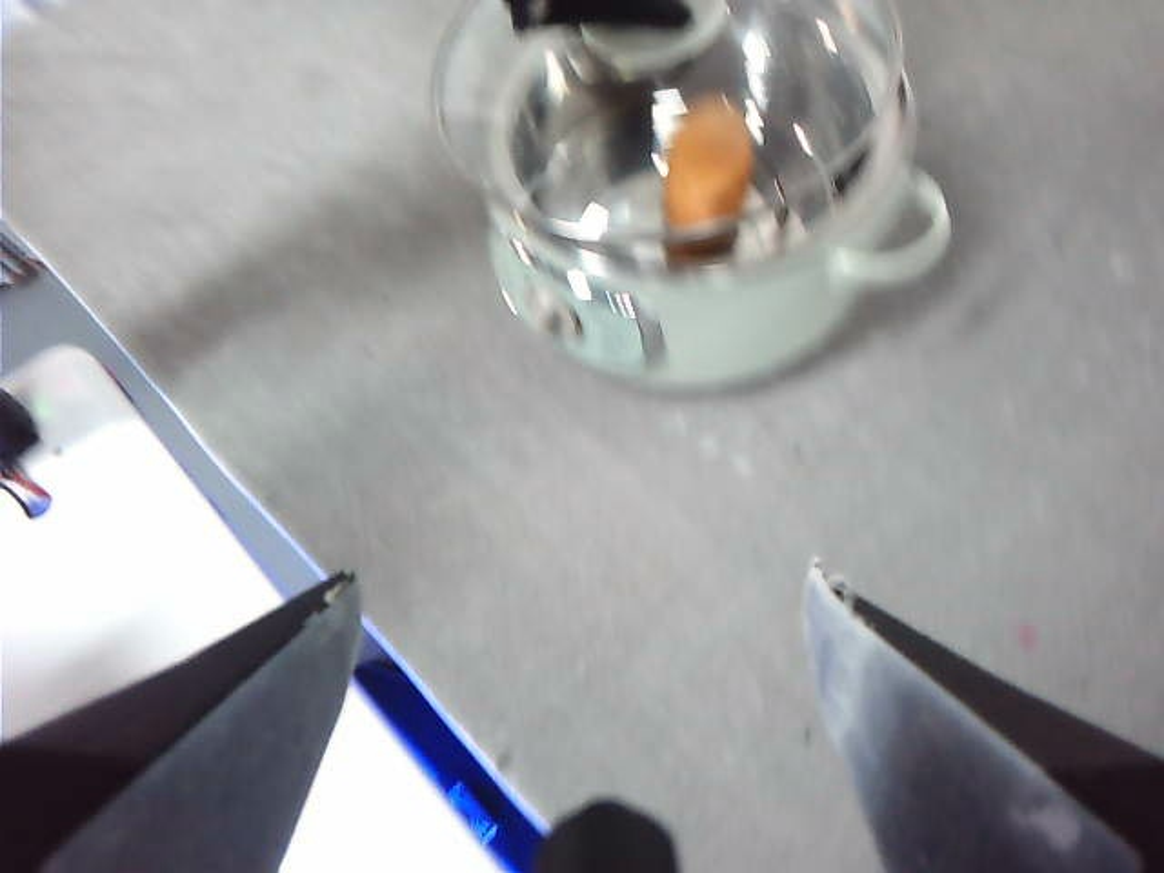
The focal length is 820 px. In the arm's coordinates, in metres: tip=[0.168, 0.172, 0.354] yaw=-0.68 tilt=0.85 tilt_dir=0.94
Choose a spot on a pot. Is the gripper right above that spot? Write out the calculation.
Pot: pixel (726, 310)
Going straight down, the gripper lands at: (622, 779)
Offset right in the picture: about 0.058 m
Offset up in the picture: about 0.216 m
Picture right, in the arm's axes = (cos(yaw), sin(yaw)) = (cos(-0.68), sin(-0.68)) = (0.778, -0.629)
Picture up, in the arm's axes = (-sin(yaw), cos(yaw)) = (0.629, 0.778)
Move = offset right * picture right + offset up * picture up = 0.058 * (0.778, -0.629) + 0.216 * (0.629, 0.778) = (0.181, 0.132) m
Goal = tip + move = (0.168, 0.172) + (0.181, 0.132) = (0.349, 0.304) m
Distance to move = sqrt(0.181^2 + 0.132^2) = 0.224 m
Lined up (within 0.02 m)? 0.224 >= 0.02, so no
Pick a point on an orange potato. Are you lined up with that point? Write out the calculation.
Orange potato: pixel (708, 166)
Going straight down, the gripper lands at: (622, 779)
Offset right in the picture: about 0.054 m
Offset up in the picture: about 0.316 m
Picture right, in the arm's axes = (cos(yaw), sin(yaw)) = (cos(-0.68), sin(-0.68)) = (0.778, -0.629)
Picture up, in the arm's axes = (-sin(yaw), cos(yaw)) = (0.629, 0.778)
Move = offset right * picture right + offset up * picture up = 0.054 * (0.778, -0.629) + 0.316 * (0.629, 0.778) = (0.241, 0.212) m
Goal = tip + move = (0.168, 0.172) + (0.241, 0.212) = (0.409, 0.384) m
Distance to move = sqrt(0.241^2 + 0.212^2) = 0.321 m
Lined up (within 0.02 m)? 0.321 >= 0.02, so no
